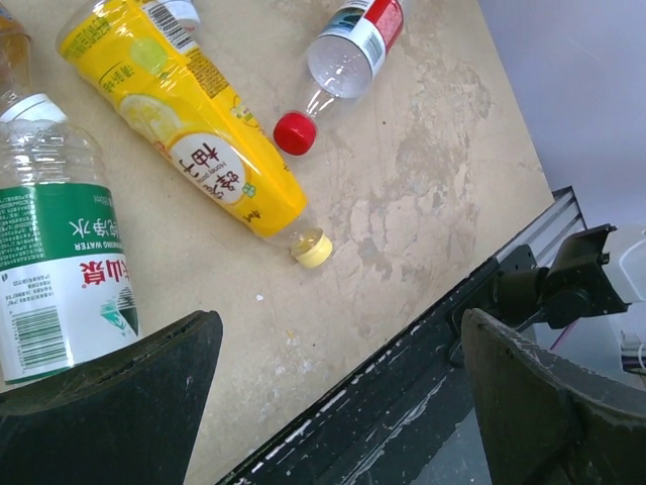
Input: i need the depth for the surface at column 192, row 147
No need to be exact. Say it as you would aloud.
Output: twenty-eight centimetres
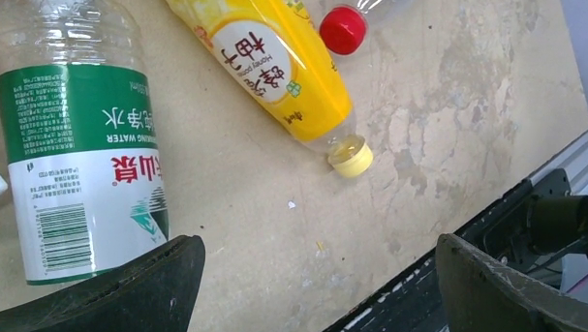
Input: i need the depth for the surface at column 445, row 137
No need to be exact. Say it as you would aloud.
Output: forty centimetres
